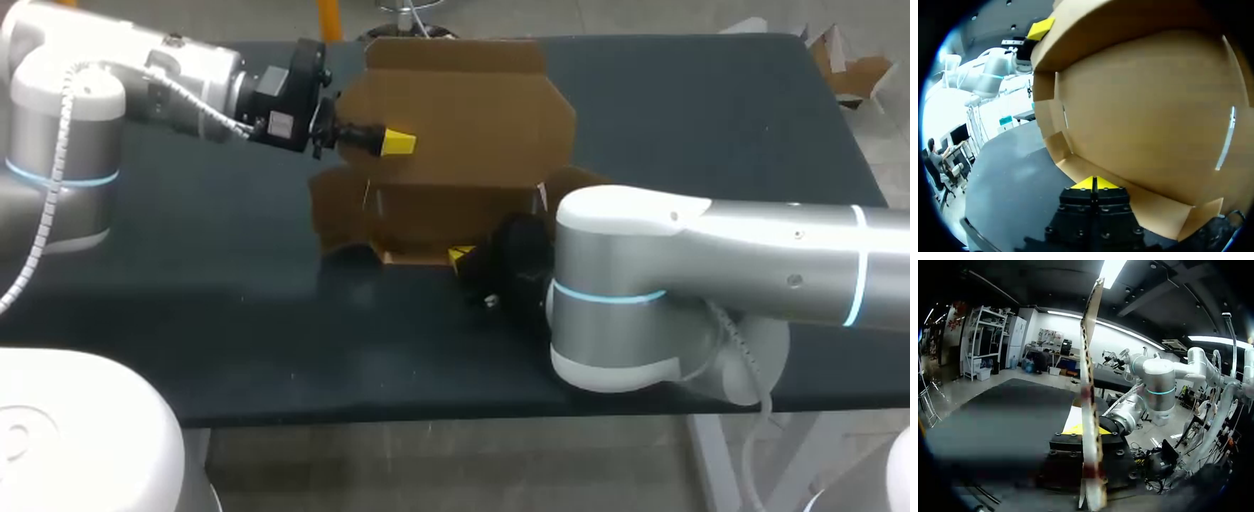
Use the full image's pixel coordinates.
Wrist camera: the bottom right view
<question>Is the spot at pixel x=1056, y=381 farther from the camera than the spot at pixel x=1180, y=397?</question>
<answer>No.</answer>
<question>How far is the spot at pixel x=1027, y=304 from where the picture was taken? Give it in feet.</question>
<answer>11.4</answer>
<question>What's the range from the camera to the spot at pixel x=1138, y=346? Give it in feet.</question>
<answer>16.1</answer>
